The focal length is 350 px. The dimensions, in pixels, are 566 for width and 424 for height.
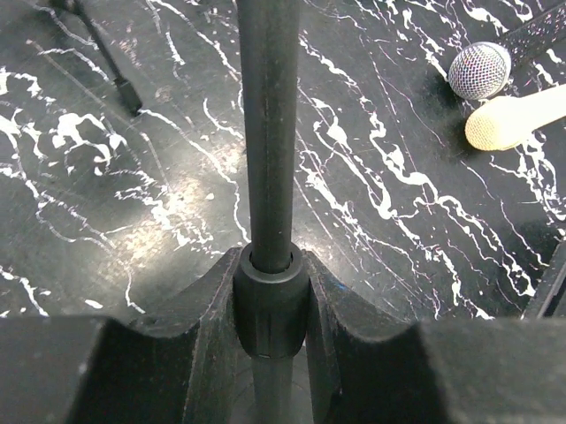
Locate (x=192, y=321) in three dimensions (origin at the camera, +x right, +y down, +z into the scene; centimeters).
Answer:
(-1.8, 2.2, 7.3)

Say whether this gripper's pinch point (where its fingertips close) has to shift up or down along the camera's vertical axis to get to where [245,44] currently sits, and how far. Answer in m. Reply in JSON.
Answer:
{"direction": "up", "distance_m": 0.048}

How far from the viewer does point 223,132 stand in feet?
0.858

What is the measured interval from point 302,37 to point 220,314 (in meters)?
0.282

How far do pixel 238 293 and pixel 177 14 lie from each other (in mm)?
253

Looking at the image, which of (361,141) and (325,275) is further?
(361,141)

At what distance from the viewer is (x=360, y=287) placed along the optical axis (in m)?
0.280

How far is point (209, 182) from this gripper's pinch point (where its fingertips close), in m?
0.120

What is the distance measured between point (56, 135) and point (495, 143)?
358 millimetres

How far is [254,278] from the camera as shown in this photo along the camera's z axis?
10.0 centimetres

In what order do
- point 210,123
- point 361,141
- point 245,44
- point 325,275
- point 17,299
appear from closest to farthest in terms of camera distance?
point 245,44
point 325,275
point 17,299
point 210,123
point 361,141

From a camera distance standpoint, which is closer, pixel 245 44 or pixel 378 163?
pixel 245 44

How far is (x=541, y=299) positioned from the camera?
347 millimetres

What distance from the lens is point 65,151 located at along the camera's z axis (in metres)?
0.224

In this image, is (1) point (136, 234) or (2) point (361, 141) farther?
(2) point (361, 141)

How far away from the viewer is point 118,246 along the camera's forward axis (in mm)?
226

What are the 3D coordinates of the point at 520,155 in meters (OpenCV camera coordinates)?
(0.262, -0.063, 0.367)

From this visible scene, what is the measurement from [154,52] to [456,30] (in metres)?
0.312

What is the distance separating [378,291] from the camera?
0.285 metres

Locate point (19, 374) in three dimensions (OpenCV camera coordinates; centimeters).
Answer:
(-2.3, 1.4, 3.0)

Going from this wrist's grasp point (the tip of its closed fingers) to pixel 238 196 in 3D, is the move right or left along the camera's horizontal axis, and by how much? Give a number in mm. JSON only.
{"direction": "left", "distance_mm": 26}

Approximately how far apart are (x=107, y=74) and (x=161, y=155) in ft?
0.220

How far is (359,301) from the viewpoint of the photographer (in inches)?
3.47

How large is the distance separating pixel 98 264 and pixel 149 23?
179 millimetres

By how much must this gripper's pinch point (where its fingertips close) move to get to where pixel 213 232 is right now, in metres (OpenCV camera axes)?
(-0.043, -0.005, 0.098)

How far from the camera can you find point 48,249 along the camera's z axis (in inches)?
8.37

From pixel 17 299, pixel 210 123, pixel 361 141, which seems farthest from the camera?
pixel 361 141
